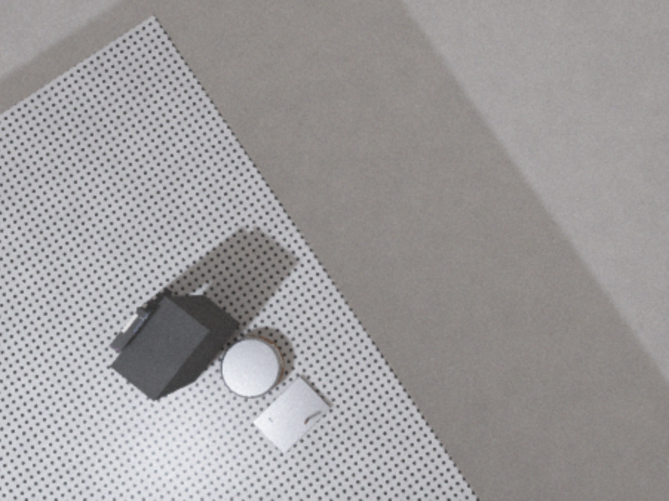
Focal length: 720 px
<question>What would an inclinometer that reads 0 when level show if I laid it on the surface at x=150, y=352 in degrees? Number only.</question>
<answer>0</answer>
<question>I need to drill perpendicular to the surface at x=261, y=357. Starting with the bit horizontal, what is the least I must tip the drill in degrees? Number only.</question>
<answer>90</answer>
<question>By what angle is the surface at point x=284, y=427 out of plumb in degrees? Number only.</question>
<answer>90</answer>
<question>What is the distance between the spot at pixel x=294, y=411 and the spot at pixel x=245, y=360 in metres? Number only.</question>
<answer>0.101</answer>
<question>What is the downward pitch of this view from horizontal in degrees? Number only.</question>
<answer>84</answer>
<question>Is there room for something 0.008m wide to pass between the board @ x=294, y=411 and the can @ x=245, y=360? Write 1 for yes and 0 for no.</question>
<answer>1</answer>
